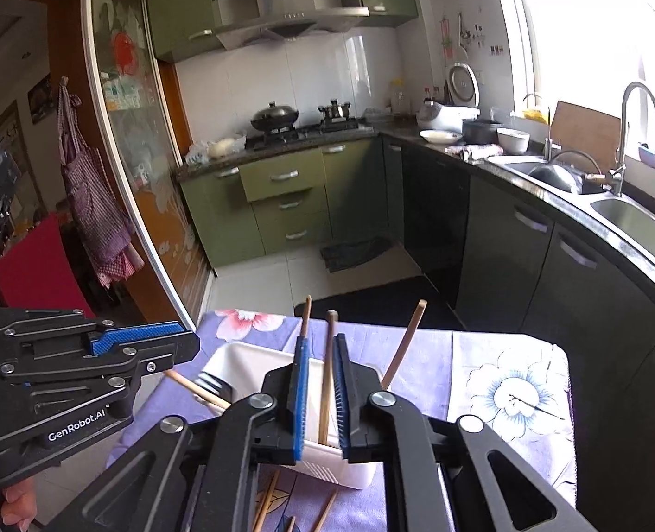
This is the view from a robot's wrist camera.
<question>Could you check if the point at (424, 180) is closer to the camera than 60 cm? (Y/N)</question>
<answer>N</answer>
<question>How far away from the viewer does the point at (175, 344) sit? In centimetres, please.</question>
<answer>13.4 cm</answer>
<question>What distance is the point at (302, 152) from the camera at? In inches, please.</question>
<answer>59.3 in</answer>
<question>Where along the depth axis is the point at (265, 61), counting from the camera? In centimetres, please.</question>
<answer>166.4 cm</answer>
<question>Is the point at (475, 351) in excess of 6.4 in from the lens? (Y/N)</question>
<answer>Y</answer>
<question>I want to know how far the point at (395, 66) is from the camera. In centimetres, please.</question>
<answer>183.7 cm</answer>
